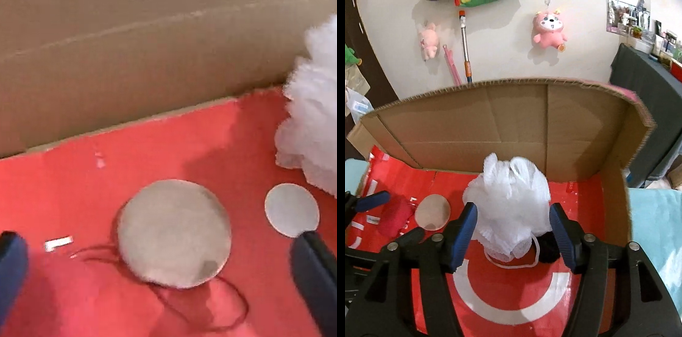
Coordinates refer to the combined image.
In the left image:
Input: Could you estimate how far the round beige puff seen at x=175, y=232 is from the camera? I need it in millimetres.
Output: The camera is 172 mm from the round beige puff seen at x=175, y=232.
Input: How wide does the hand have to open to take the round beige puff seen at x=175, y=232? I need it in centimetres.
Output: Best guess: 5.6 cm.
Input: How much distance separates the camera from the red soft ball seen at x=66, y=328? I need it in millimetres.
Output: The red soft ball seen at x=66, y=328 sits about 155 mm away.
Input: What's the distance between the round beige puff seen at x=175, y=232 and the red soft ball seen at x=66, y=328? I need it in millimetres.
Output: Approximately 70 mm.
